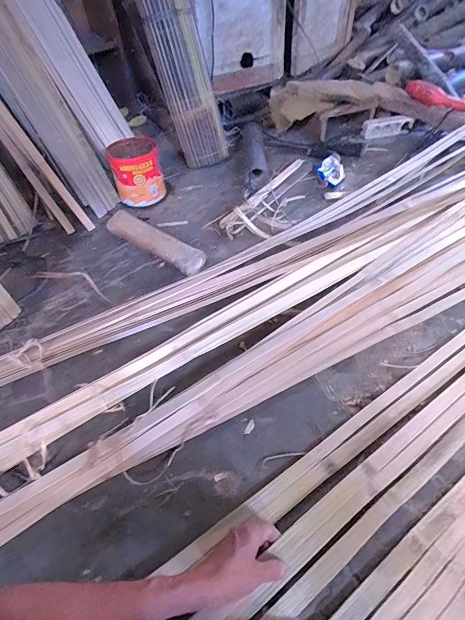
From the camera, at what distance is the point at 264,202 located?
105.8 cm

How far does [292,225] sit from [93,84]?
0.762 meters

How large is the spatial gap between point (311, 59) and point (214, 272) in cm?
132.6

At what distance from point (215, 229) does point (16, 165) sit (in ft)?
2.219

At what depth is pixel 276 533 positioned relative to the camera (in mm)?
495

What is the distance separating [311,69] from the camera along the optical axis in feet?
5.276

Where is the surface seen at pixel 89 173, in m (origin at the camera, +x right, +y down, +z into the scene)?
(-0.460, -0.437, 1.122)

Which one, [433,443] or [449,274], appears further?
[449,274]

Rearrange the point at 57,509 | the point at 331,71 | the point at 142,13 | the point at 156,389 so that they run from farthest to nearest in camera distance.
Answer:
1. the point at 331,71
2. the point at 142,13
3. the point at 156,389
4. the point at 57,509

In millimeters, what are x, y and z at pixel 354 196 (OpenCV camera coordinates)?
(369, -343, 1053)

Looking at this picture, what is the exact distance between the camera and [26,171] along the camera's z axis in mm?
1120

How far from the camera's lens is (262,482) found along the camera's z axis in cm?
56.3

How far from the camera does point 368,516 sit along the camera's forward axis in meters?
0.516

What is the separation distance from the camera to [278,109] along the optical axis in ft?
4.276

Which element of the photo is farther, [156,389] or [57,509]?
[156,389]

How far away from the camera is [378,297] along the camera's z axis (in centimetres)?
78.3

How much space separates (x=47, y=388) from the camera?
27.69 inches

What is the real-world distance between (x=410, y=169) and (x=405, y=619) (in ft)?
3.648

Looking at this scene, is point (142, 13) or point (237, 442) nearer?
point (237, 442)

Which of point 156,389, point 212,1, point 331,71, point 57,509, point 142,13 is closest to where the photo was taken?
point 57,509

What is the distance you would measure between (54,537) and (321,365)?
1.723 feet

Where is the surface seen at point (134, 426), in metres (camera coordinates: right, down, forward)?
(-0.167, 0.198, 0.596)

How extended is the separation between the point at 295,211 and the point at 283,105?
515 mm
